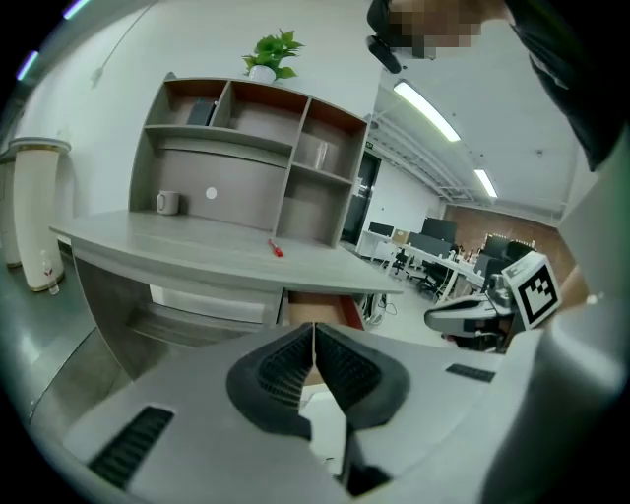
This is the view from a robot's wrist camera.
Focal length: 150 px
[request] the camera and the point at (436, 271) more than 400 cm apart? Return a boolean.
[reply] false
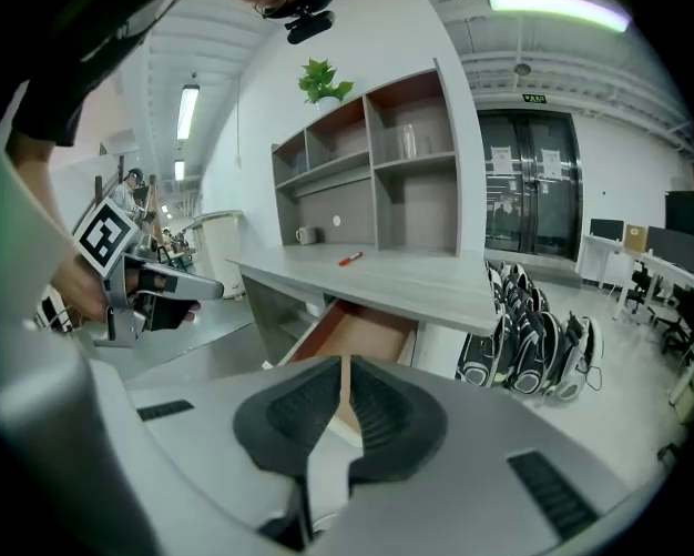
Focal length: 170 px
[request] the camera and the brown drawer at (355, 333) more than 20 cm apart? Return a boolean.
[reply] true
